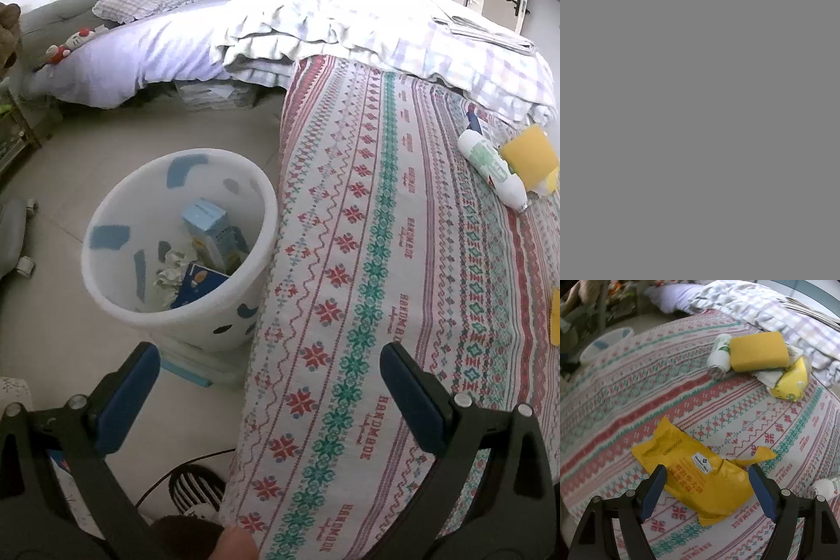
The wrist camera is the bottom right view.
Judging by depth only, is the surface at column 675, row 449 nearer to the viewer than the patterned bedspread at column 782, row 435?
yep
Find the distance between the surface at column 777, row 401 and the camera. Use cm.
18.8 cm
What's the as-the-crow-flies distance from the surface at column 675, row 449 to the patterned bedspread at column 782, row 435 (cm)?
14.4 cm
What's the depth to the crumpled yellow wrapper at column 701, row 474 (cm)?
11.5 cm
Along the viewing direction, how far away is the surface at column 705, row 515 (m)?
0.095 m
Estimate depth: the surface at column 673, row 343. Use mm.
239 mm
